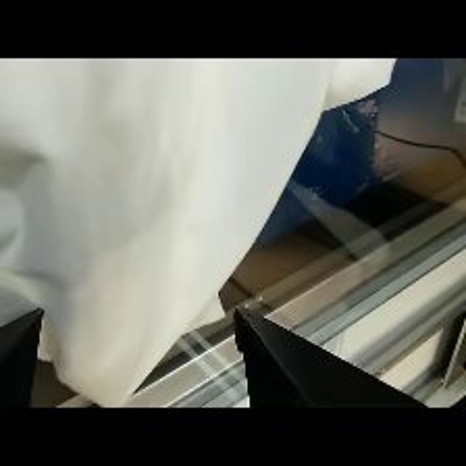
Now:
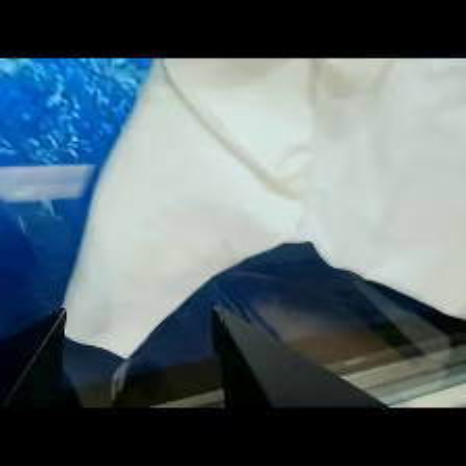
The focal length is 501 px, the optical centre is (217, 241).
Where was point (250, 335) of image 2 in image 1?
on the gripper
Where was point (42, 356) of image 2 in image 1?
on the gripper
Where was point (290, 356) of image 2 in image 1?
on the gripper
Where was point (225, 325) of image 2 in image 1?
on the gripper
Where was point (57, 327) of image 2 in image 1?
on the gripper
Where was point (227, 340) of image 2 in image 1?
on the gripper
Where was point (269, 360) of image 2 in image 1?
on the gripper
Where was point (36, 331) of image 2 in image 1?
on the gripper
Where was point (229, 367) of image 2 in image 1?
on the gripper
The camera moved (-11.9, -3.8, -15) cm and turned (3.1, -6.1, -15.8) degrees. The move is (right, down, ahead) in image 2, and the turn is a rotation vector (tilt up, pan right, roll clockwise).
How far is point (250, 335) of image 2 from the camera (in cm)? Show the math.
In image 1: it moves with the camera, so can't triangulate
Depth ≈ 13.8 cm
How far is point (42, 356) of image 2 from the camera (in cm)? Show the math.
In image 1: it moves with the camera, so can't triangulate
Depth ≈ 13.4 cm
